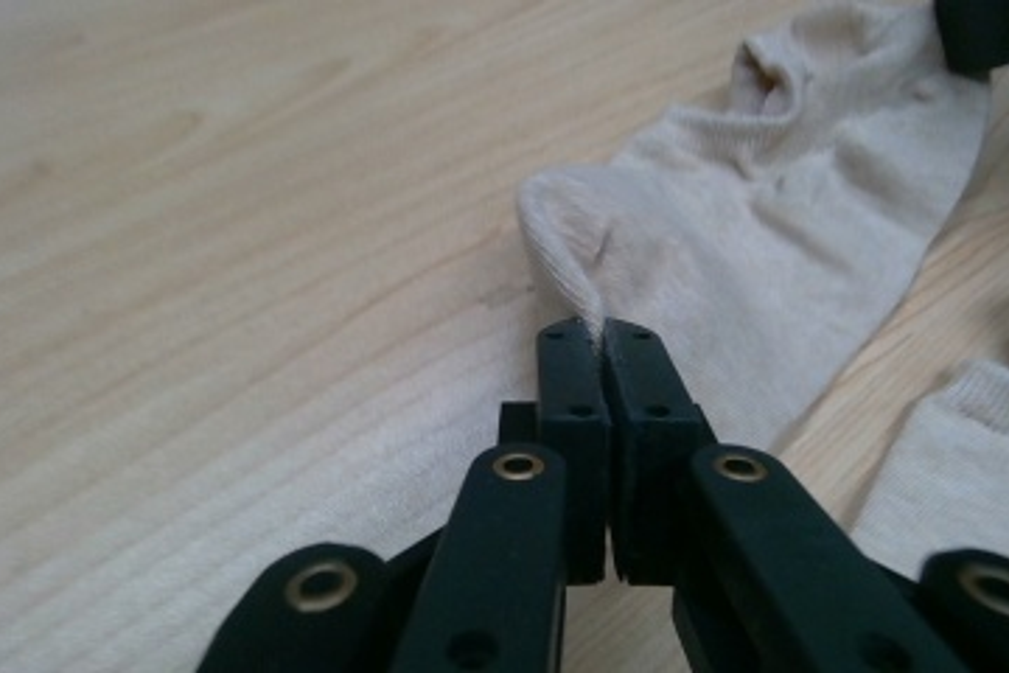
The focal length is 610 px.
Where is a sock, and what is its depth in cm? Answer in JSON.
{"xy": [744, 234], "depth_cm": 15.6}
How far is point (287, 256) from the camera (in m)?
0.154
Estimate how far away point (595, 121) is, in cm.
18.8
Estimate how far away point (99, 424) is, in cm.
12.7
